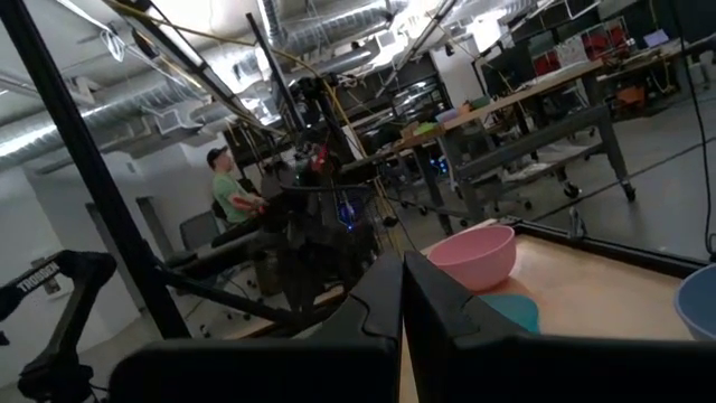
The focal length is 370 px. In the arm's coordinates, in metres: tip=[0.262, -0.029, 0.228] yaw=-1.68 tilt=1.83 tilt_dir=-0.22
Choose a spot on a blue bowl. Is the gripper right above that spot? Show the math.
Blue bowl: at (695, 301)
Where the gripper would land: below the image
Error right in the image ≈ 0.213 m
Error up in the image ≈ 0.180 m
Image right, in the arm's axes = (cos(yaw), sin(yaw)) = (cos(-1.68), sin(-1.68)) = (-0.109, -0.994)
Image up, in the arm's axes = (-sin(yaw), cos(yaw)) = (0.994, -0.109)
Move = error right × image right + error up × image up = 0.213 × (-0.109, -0.994) + 0.180 × (0.994, -0.109) = (0.156, -0.231) m
Target = tip + move = (0.262, -0.029) + (0.156, -0.231) = (0.418, -0.260) m
Distance to move = √(0.156² + (-0.231)²) = 0.279 m
Lined up (within 0.02 m)? 0.279 ≥ 0.02, so no
